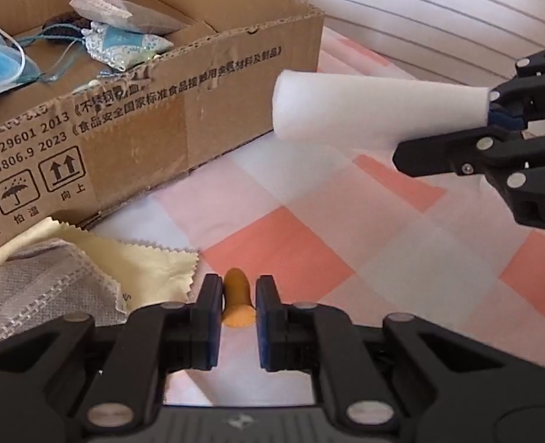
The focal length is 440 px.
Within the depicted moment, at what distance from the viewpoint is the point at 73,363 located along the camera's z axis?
78 mm

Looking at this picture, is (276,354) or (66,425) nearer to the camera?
(66,425)

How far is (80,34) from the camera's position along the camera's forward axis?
12.32 inches

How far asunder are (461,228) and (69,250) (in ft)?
0.691

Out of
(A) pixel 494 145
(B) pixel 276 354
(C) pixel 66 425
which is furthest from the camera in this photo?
(A) pixel 494 145

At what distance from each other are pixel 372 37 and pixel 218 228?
0.320 meters

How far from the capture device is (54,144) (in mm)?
170

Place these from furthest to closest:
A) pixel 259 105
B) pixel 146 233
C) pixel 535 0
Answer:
1. pixel 535 0
2. pixel 259 105
3. pixel 146 233

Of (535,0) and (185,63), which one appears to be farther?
(535,0)

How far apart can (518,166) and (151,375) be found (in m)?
0.140

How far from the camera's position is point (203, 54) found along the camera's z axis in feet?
0.639

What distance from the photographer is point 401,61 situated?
1.455 feet

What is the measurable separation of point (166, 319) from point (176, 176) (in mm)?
156

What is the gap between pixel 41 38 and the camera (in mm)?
297

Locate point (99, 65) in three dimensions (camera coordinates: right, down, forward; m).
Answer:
(-0.124, -0.111, 0.284)

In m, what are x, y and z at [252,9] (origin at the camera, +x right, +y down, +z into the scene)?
(-0.012, -0.146, 0.280)

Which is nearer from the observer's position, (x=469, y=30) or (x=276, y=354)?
(x=276, y=354)

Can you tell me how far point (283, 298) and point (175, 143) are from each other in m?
0.095

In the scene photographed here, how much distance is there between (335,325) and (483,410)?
0.044 m

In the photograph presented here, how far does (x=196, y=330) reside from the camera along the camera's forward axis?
0.105 metres

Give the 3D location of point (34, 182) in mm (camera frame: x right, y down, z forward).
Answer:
(-106, -16, 176)

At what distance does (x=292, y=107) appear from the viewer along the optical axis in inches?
7.35

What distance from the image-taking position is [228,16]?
30.7cm
